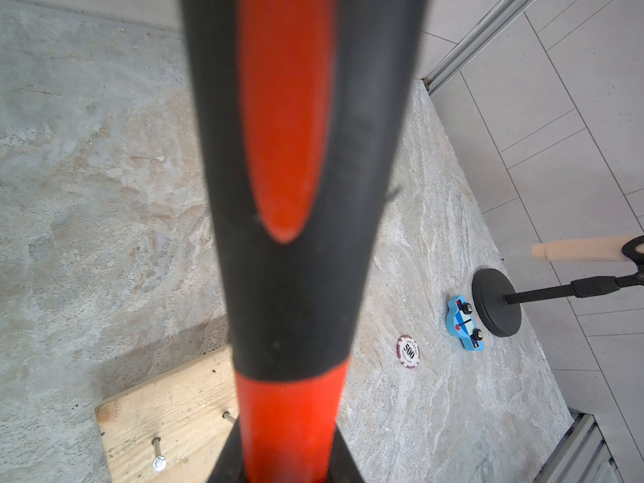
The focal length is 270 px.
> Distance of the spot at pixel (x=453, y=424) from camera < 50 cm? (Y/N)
Y
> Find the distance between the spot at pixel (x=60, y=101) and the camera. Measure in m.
It's roughly 0.237 m from the lens.
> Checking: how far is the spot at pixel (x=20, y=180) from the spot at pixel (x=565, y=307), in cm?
I get 82.7 cm.
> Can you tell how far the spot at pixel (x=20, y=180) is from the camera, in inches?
Estimated at 7.9 in.
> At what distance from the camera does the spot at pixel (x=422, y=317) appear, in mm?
Roughly 416 mm.
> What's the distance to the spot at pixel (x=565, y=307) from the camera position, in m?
Estimated at 0.578 m.
